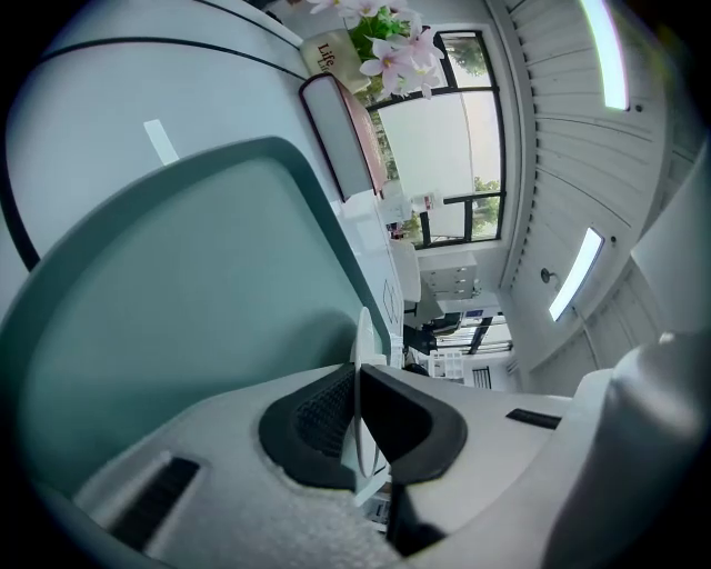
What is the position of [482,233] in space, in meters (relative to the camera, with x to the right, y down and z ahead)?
(2.506, -0.943, 2.780)

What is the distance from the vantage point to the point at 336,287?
0.552 ft

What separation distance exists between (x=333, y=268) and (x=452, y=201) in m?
3.200

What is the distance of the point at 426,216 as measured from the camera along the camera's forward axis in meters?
2.854

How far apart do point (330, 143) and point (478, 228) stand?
361.2 centimetres

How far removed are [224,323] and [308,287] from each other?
0.225ft

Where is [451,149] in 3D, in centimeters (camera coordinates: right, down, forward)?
(146.3, -201.9, 195.3)

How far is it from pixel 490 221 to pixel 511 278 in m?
1.359

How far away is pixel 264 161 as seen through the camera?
92 millimetres

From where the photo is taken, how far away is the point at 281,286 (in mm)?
103

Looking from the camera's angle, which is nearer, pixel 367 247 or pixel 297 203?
pixel 297 203

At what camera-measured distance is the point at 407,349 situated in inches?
137.46

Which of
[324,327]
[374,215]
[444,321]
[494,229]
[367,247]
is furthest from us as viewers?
[444,321]

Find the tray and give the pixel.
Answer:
[167,290]

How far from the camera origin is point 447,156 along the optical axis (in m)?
2.042

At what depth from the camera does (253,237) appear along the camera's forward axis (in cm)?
8.6

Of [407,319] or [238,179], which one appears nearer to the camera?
[238,179]

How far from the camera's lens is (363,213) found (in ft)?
0.982
